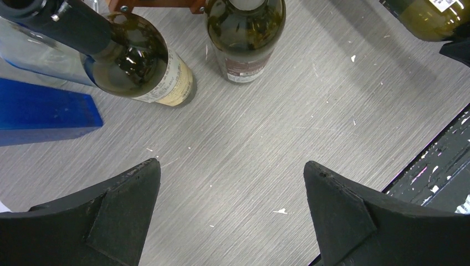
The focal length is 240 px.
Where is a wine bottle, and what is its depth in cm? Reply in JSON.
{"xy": [245, 22], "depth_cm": 19.0}
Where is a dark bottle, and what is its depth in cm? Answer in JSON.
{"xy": [434, 19], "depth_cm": 27.8}
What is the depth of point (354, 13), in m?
0.39
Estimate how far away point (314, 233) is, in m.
0.41
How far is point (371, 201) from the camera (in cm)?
8.0
